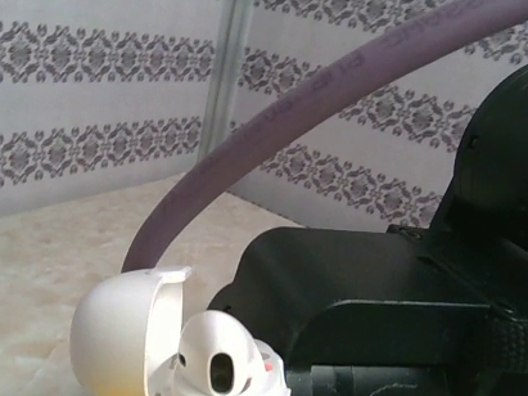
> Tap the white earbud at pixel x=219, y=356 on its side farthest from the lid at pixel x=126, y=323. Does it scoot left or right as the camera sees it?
left
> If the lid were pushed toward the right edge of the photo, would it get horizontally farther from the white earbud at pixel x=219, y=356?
no
